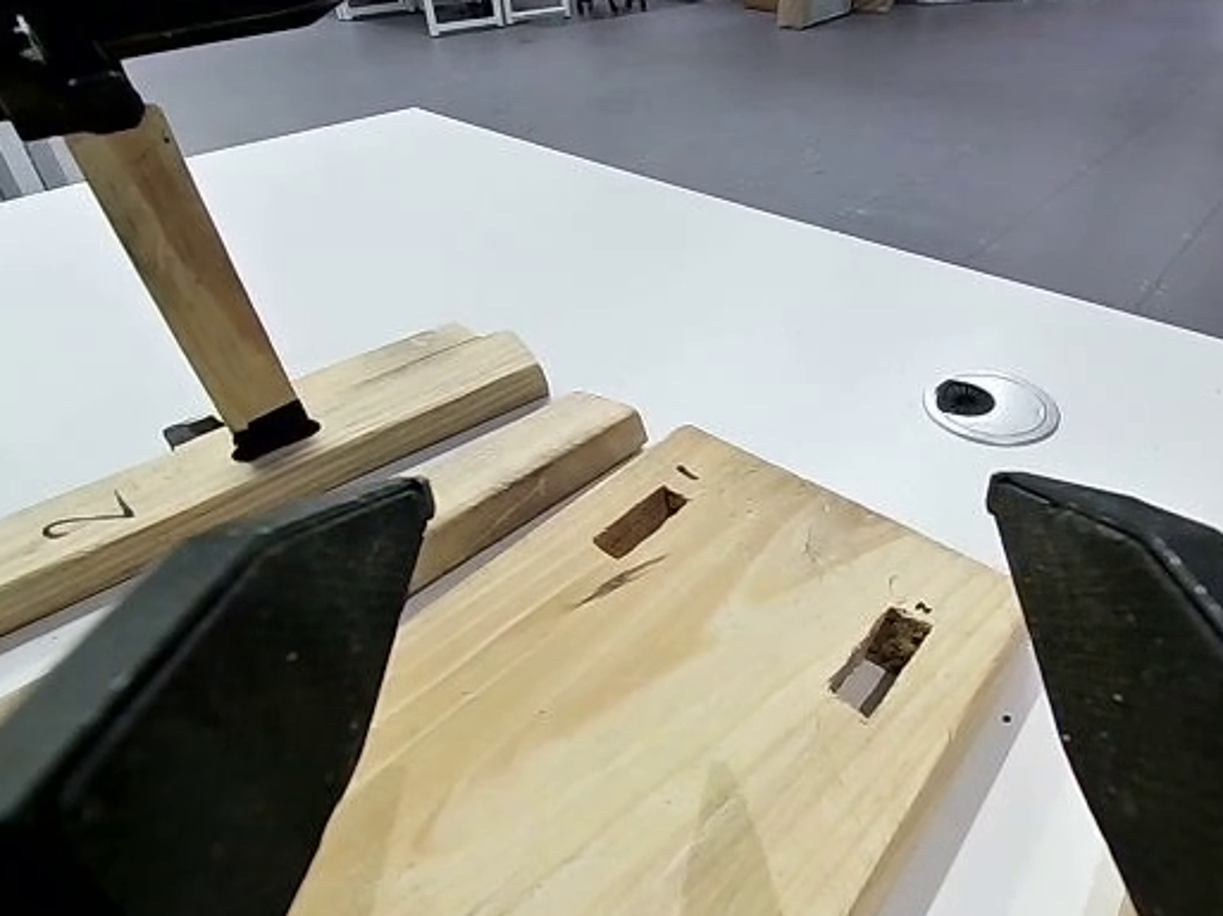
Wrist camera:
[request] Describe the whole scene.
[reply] Pale wooden pieces lie on a white table, including a wide board with holes cut in it and some narrower bars. Dark gripper jaws frame the view at the bottom, and another dark gripper at the upper left holds a wooden piece with a black end. A grey floor and some white furniture legs are visible beyond the table.
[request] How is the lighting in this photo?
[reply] Bright and fairly even
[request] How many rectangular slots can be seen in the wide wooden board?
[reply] Two rectangular slots can be seen in the board.
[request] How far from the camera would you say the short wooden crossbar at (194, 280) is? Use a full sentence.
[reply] Measured from the camera, the short wooden crossbar at (194, 280) is 23.5 centimetres away.
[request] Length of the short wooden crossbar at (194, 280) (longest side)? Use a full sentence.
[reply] The maximum extent of the short wooden crossbar at (194, 280) is roughly 11.3 centimetres.
